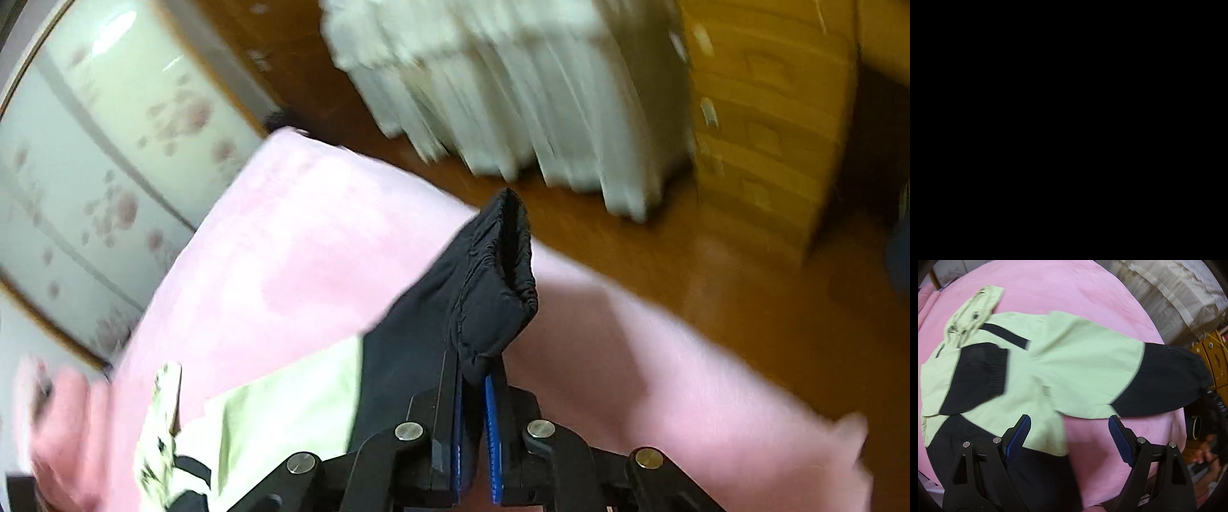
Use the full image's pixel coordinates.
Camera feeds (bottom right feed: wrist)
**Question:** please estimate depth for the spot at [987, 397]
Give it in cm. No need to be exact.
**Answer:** Approximately 21 centimeters.

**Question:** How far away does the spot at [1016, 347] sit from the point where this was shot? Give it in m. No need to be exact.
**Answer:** 0.25 meters.

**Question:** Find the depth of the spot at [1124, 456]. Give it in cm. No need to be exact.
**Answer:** I'd estimate 7 centimeters.

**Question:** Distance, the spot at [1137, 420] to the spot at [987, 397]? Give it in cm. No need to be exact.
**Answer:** Best guess: 36 centimeters.

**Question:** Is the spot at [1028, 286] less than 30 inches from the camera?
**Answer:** Yes.

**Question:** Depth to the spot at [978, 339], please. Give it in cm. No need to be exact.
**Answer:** Estimated at 24 centimeters.

